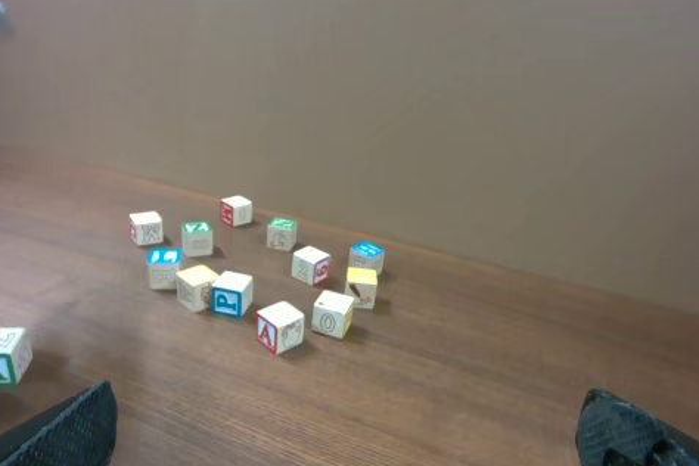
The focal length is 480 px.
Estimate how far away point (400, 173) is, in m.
0.619
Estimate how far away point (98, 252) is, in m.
0.527
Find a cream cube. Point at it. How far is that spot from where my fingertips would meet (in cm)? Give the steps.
Where the fingertips would meet: at (347, 411), depth ≈ 9.5 cm
Cream cube: at (331, 320), depth ≈ 42.6 cm
Ahead = object depth - fingertip depth = 42.6 - 9.5 = 33.1 cm
Right of the fingertips ≈ -1.5 cm
Down from the fingertips ≈ 4.0 cm
Straight-line distance = √(ahead² + right² + down²) = √(33.1² + (-1.5)² + 4.0²) = 33.4 cm
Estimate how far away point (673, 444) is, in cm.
6.9
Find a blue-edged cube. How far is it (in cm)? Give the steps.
Position in the image: (232, 288)
Opposite edges: (233, 272), (233, 316)
Span in pixels = 316 - 272 = 44 px
Physical span ≈ 4.1 cm
Distance = focal length · physical span / span in pixels = 480 · 4.1 / 44 = 44.7 cm
